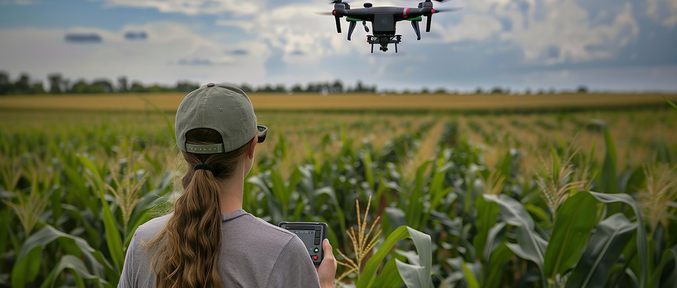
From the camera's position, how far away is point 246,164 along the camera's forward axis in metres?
1.30

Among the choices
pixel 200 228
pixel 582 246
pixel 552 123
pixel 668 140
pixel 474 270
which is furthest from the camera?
pixel 552 123

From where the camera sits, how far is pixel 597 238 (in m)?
2.64

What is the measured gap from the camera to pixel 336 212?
5.37 metres

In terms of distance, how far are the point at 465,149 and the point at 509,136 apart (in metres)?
6.18

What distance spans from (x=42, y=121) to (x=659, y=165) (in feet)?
53.6

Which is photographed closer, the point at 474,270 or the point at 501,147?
the point at 474,270

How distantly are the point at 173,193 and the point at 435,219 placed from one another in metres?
3.23

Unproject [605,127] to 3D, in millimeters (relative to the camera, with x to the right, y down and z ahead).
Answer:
(1990, -124, 3289)

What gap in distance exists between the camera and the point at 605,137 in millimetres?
3154

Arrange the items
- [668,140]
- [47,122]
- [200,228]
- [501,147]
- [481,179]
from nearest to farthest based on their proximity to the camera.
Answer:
[200,228]
[481,179]
[668,140]
[501,147]
[47,122]

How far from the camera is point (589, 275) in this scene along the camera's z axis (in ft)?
8.23

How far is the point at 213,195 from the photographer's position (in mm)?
1130

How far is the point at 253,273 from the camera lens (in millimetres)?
1119

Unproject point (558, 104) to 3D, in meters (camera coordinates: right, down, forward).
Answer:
(17.39, -3.10, 34.78)

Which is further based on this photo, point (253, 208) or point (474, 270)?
point (253, 208)

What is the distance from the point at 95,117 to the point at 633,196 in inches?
754

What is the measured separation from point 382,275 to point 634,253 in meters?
1.74

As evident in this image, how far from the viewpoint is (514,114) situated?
3625 centimetres

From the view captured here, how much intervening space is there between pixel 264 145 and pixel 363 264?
4.44 metres

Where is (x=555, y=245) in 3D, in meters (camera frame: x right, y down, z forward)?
(1.23, 0.57, 2.50)

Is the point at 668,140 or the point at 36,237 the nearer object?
the point at 36,237

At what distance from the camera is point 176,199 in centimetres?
126
